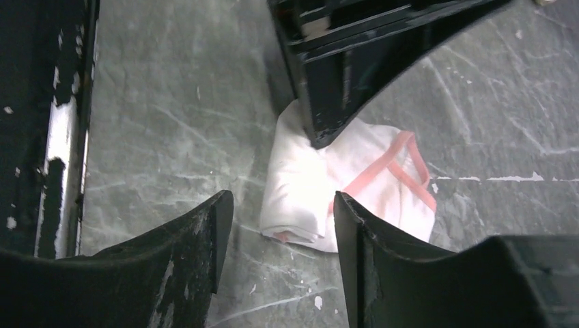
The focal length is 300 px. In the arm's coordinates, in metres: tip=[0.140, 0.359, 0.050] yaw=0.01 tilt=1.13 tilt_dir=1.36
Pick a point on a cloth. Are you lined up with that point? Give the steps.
Cloth: pixel (371, 165)
Spot straight below the gripper: (265, 203)
Offset right in the picture ≈ 0.078 m
Offset up in the picture ≈ 0.029 m
Picture right, in the arm's axes = (cos(yaw), sin(yaw)) = (cos(0.01), sin(0.01)) = (1.000, 0.010)
Picture up, in the arm's axes = (-sin(yaw), cos(yaw)) = (-0.010, 1.000)
Move = offset right * picture right + offset up * picture up = 0.078 * (1.000, 0.010) + 0.029 * (-0.010, 1.000) = (0.078, 0.030) m
Goal = tip + move = (0.140, 0.359) + (0.078, 0.030) = (0.218, 0.389) m
Distance to move = sqrt(0.078^2 + 0.030^2) = 0.084 m
Lined up (within 0.02 m)? 0.084 >= 0.02, so no
